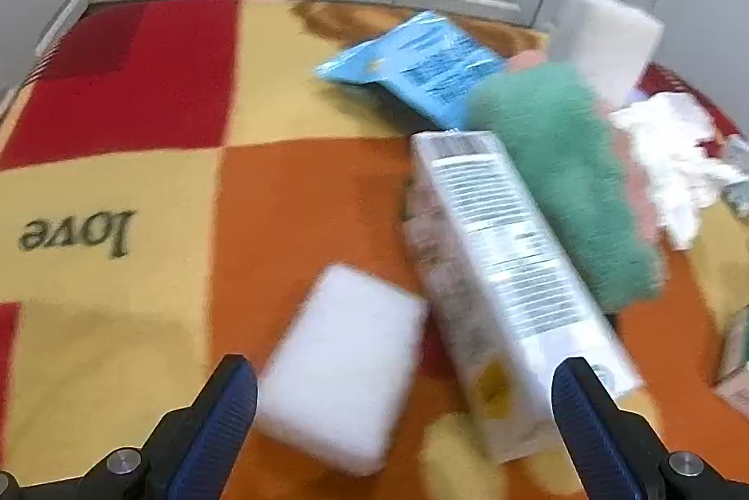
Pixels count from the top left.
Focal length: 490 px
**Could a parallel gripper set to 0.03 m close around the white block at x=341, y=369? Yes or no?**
no

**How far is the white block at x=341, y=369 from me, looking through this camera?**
13.9 cm

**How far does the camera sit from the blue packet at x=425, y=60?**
24.0 cm

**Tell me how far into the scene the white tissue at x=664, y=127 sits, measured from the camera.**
23.4 cm

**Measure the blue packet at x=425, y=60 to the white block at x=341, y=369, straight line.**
16.8 cm

